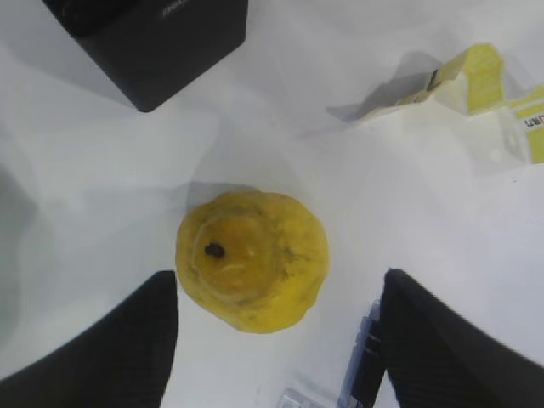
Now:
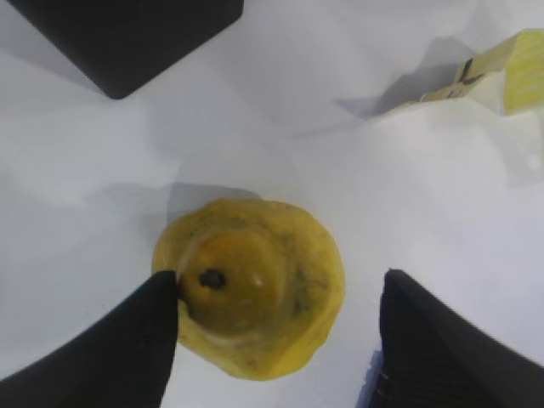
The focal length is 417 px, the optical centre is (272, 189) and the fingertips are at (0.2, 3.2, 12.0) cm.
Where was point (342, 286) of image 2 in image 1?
[326, 259]
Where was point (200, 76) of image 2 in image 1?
[212, 92]
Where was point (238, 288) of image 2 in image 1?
[235, 257]
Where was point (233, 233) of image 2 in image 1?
[233, 217]
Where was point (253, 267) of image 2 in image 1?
[247, 242]
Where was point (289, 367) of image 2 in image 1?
[284, 323]
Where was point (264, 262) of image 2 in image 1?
[256, 238]
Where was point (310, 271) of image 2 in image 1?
[296, 247]
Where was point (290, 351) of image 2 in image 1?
[283, 309]
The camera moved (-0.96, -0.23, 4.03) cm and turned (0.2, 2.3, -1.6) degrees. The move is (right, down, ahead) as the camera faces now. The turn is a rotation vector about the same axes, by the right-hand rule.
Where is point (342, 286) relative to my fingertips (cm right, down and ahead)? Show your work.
Same point in image 1: (326, 259)
Lens distortion: small
Without the rotation = (326, 259) rotated by (-0.2, -2.3, 1.6) degrees = (307, 261)
Shift in x = 307 - 342 = -35 px
Pixels from centre = 307 - 272 = 35 px
Depth = (focal length * move right - pixels from centre * move ahead) / shift = (417 * (-0.96) - 35 * 4.03) / (-35) = (-400.32 - 141.05) / (-35) = -541.37 / (-35) = 15.5 cm
Right of the camera = (x - centre x) * depth / focal length = (342 - 272) * 15.5 / 417 = 2.6 cm
Down from the camera = (y - centre y) * depth / focal length = (286 - 189) * 15.5 / 417 = 3.6 cm
Offset = (right, down, depth) - fingertips = (2.6, 3.6, 15.5) - (0.2, 3.2, 12.0) = (2.4, 0.4, 3.5) cm
If I closed now, would that point be between the fingertips? no
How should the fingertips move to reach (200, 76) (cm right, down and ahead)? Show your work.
Same point in image 1: (212, 92)
Lens distortion: small
Without the rotation = (212, 92) rotated by (-0.2, -2.3, 1.6) degrees = (198, 91)
Shift in y = 91 - 76 = 15 px
Pixels from centre = 91 - 189 = -98 px
Depth = (focal length * move down - pixels from centre * move ahead) / shift = (417 * (-0.23) - (-98) * 4.03) / 15 = (-95.91 - (-394.94)) / 15 = 299.03 / 15 = 19.9 cm
Right of the camera = (x - centre x) * depth / focal length = (200 - 272) * 19.9 / 417 = -3.4 cm
Down from the camera = (y - centre y) * depth / focal length = (76 - 189) * 19.9 / 417 = -5.4 cm
Offset = (right, down, depth) - fingertips = (-3.4, -5.4, 19.9) - (0.2, 3.2, 12.0) = (-3.6, -8.6, 7.9) cm
If I closed now, would that point be between the fingertips? no
